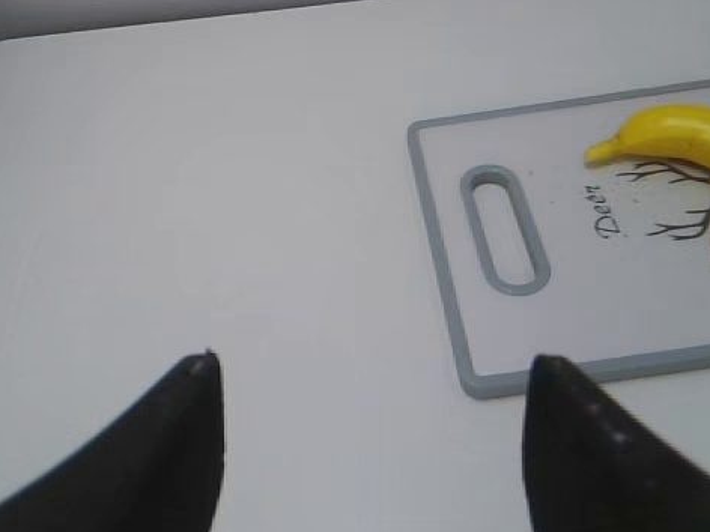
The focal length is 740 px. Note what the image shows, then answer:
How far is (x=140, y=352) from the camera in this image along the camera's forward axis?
0.45m

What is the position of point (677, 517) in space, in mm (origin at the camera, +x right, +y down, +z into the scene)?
(35, 27, 83)

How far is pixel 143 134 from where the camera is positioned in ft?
1.90

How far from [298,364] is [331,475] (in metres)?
0.07

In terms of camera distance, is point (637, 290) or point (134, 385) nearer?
point (134, 385)

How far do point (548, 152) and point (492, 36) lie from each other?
0.518ft

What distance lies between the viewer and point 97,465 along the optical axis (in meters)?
0.09

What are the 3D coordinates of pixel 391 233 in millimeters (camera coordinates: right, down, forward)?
(24, -21, 486)

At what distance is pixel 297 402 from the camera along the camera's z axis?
1.358 ft

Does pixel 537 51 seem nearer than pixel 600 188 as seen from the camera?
No

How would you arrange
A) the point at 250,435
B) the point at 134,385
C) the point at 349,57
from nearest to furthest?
the point at 134,385 < the point at 250,435 < the point at 349,57

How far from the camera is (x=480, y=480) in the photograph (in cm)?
37.7

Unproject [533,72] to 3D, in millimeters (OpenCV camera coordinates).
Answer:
(142, -154, 581)

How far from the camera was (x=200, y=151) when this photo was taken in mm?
559

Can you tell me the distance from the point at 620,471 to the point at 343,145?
18.44 inches

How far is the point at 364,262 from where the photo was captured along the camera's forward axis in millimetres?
473

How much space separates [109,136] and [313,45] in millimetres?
190

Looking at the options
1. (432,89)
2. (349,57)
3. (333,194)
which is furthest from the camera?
(349,57)

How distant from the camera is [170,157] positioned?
55.9 cm

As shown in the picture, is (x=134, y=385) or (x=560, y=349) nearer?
(x=134, y=385)

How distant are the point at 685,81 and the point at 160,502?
55.9 cm

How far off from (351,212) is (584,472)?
0.40 meters

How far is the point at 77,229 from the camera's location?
0.52 m
